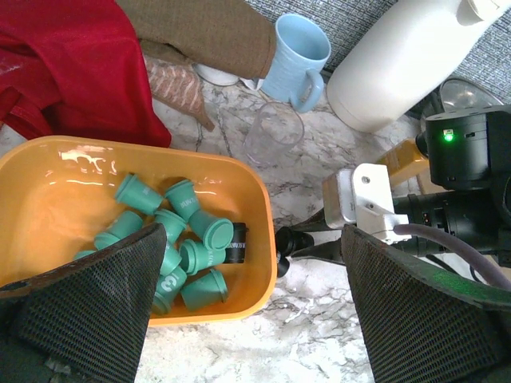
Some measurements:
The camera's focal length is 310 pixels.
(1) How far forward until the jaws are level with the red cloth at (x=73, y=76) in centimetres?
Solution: 19.6 cm
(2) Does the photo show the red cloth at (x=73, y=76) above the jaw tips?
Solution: Yes
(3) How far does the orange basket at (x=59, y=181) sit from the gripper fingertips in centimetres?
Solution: 25.1 cm
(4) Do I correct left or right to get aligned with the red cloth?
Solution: Left
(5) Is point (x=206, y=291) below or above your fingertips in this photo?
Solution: Below
